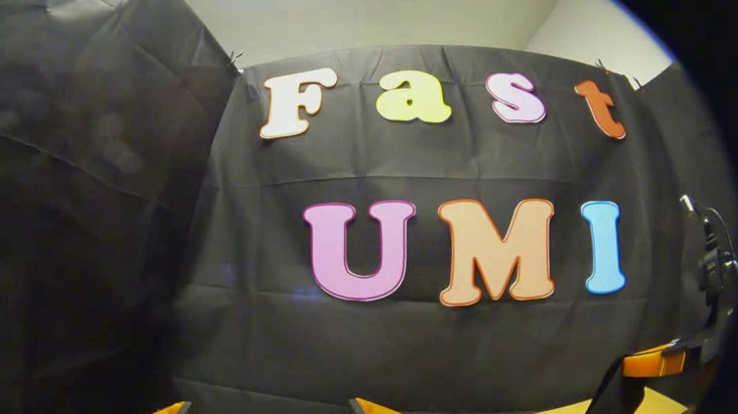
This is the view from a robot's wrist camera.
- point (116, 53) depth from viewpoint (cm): 41.0
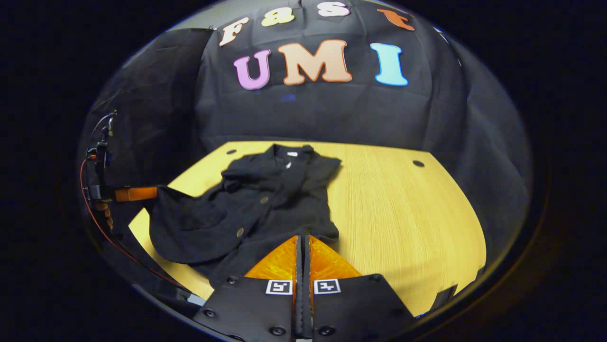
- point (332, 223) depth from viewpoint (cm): 29.3
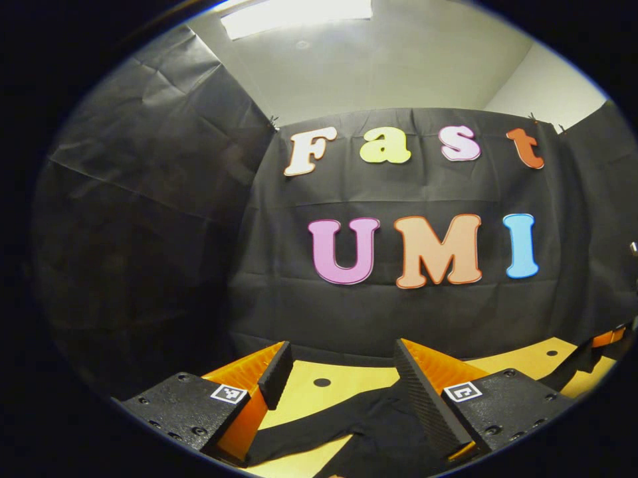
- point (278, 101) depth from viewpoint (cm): 211.7
